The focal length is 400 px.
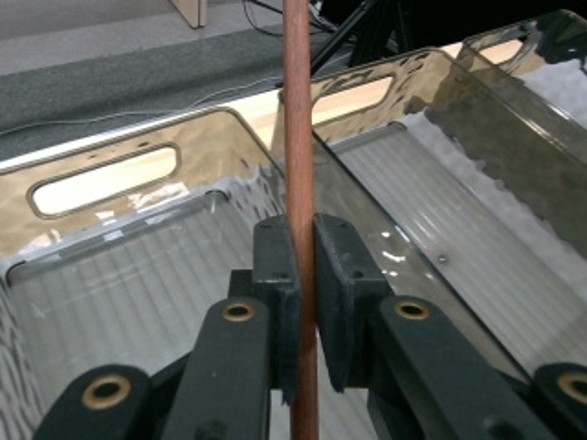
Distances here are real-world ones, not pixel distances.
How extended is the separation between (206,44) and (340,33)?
55.8 centimetres

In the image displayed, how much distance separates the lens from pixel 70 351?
0.208 m

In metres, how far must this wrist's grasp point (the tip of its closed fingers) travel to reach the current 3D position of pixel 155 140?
0.144

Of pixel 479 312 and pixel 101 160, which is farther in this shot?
pixel 479 312

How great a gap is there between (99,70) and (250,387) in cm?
156.6

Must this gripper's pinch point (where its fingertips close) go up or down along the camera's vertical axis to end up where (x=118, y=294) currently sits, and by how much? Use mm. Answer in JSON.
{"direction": "down", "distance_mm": 37}

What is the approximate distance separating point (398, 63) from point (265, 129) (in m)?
0.118

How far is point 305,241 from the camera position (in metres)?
0.092

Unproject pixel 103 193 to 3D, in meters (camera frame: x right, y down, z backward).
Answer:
(-0.113, -0.016, -0.229)

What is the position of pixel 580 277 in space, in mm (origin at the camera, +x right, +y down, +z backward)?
(202, 41, -293)

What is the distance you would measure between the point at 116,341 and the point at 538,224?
0.300 metres

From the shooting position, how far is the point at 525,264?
0.306m

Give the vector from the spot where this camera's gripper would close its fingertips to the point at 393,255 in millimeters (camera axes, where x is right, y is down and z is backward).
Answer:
(50, 11, -98)

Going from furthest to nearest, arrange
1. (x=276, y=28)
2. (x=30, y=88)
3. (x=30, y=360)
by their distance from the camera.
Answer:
(x=276, y=28), (x=30, y=88), (x=30, y=360)

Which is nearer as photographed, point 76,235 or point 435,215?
point 76,235

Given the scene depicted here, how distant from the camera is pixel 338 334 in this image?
0.078m

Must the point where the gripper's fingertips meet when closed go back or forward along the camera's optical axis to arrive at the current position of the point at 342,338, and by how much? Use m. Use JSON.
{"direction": "back", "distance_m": 0.037}

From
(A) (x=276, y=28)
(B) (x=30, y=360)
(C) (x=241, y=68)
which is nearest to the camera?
(B) (x=30, y=360)

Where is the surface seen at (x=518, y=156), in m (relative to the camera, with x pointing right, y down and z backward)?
(0.162, -0.046, -0.298)

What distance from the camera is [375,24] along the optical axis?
127.3 centimetres

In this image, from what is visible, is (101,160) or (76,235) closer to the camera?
(101,160)

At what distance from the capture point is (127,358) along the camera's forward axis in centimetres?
21.2

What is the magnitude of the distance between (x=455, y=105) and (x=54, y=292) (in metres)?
0.317

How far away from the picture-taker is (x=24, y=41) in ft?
4.469

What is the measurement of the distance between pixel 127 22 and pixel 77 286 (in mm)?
1639

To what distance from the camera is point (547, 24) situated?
0.404m

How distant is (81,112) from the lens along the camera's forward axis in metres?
1.223
